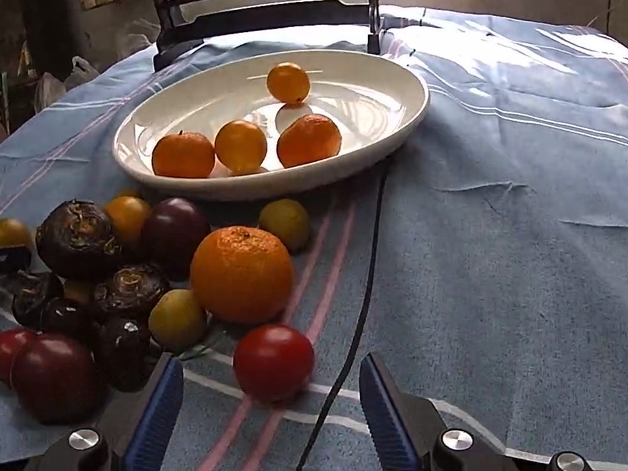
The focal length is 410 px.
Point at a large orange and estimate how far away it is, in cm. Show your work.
Pixel: (242, 276)
Endpoints: (190, 266), (292, 283)
Apparent span = √((292 − 190)² + (283 − 266)²) = 103 px
Actual span ≈ 4.5 cm
Depth = focal length × actual span / apparent span = 410 × 4.5 / 103 = 17.9 cm
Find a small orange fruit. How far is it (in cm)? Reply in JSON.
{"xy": [184, 154], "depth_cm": 25.5}
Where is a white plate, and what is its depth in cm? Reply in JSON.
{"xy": [374, 98], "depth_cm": 32.6}
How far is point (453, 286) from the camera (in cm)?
17.8
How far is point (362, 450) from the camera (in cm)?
12.3
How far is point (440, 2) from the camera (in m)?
0.964
